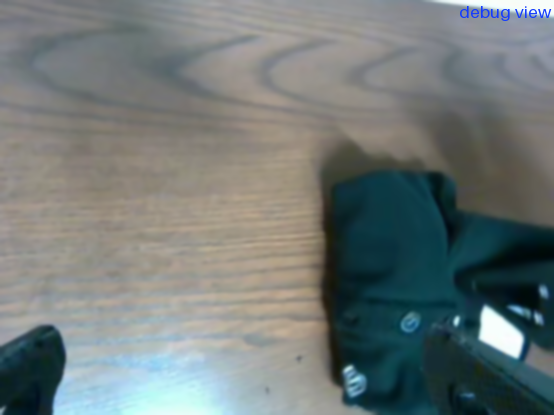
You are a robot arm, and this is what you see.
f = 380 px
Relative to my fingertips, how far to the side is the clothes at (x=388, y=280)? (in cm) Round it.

right: 12 centimeters

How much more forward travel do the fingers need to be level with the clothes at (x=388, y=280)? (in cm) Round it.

18 centimeters

